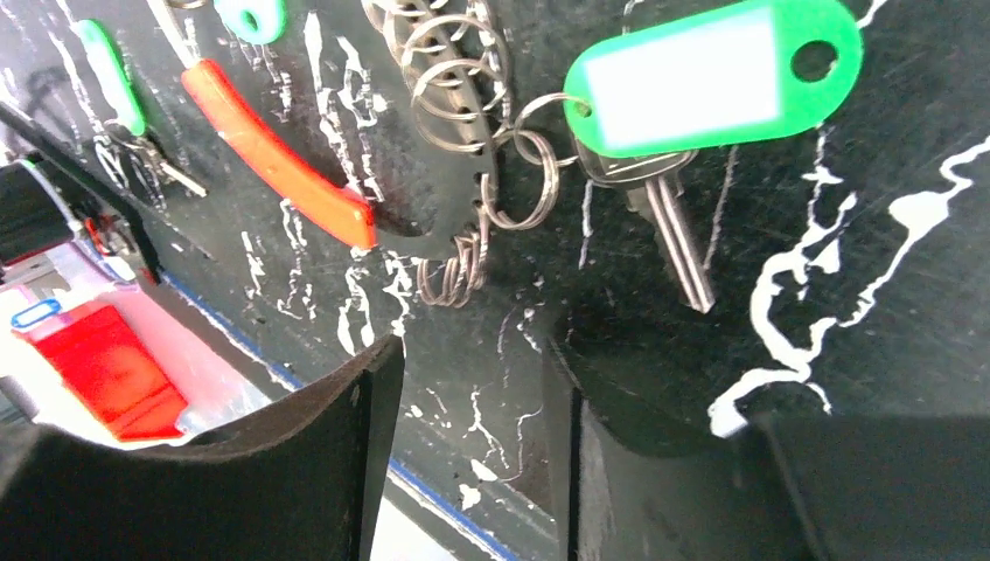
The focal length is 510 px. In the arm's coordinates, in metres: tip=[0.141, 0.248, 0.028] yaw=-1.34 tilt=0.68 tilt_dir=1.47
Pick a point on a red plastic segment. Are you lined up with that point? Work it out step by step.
Red plastic segment: at (339, 210)
Spot straight below the gripper: (500, 316)
Error right in the image ≈ -0.055 m
Error up in the image ≈ 0.025 m
Image right, in the arm's axes = (cos(yaw), sin(yaw)) = (cos(-1.34), sin(-1.34)) = (0.229, -0.973)
Image up, in the arm's axes = (-sin(yaw), cos(yaw)) = (0.973, 0.229)
Move = error right × image right + error up × image up = -0.055 × (0.229, -0.973) + 0.025 × (0.973, 0.229) = (0.012, 0.059) m
Target = tip + move = (0.141, 0.248) + (0.012, 0.059) = (0.153, 0.307) m
Distance to move = √(0.012² + 0.059²) = 0.060 m
Lined up (within 0.02 m)? 0.060 ≥ 0.02, so no
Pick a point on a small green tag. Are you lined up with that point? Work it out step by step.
Small green tag: at (689, 84)
Spot straight below the gripper: (500, 316)
Error right in the image ≈ 0.043 m
Error up in the image ≈ 0.080 m
Image right, in the arm's axes = (cos(yaw), sin(yaw)) = (cos(-1.34), sin(-1.34)) = (0.229, -0.973)
Image up, in the arm's axes = (-sin(yaw), cos(yaw)) = (0.973, 0.229)
Move = error right × image right + error up × image up = 0.043 × (0.229, -0.973) + 0.080 × (0.973, 0.229) = (0.088, -0.024) m
Target = tip + move = (0.141, 0.248) + (0.088, -0.024) = (0.229, 0.224) m
Distance to move = √(0.088² + (-0.024)²) = 0.091 m
Lined up (within 0.02 m)? 0.091 ≥ 0.02, so no
